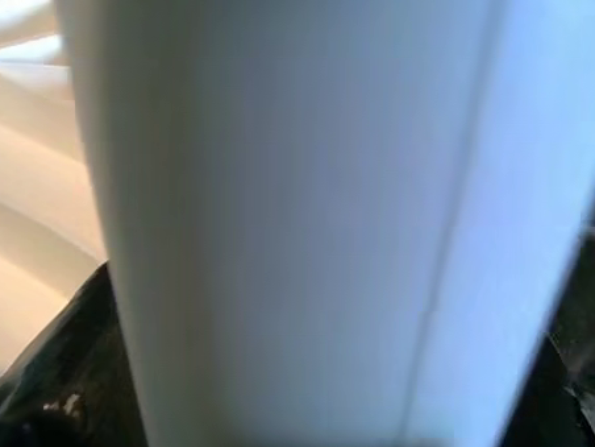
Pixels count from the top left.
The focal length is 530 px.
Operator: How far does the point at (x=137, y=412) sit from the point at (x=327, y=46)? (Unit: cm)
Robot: ~5cm.
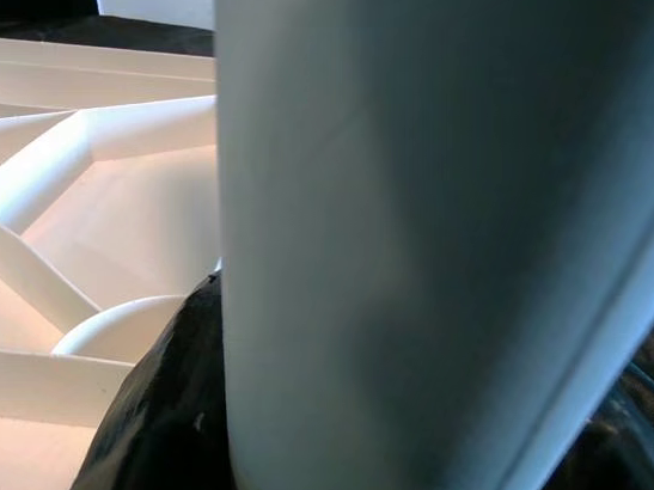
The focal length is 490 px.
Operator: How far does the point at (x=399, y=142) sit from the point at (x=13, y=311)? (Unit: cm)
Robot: ~16cm.
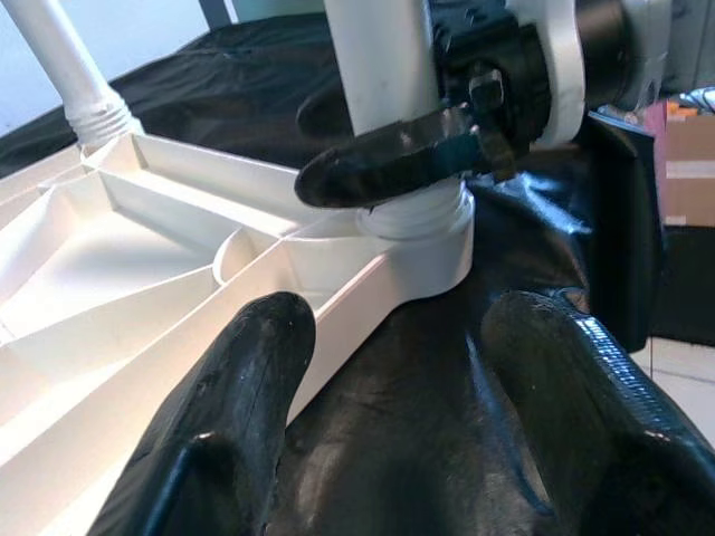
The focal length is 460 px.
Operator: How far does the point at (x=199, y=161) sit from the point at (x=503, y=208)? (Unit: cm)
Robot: ~20cm.
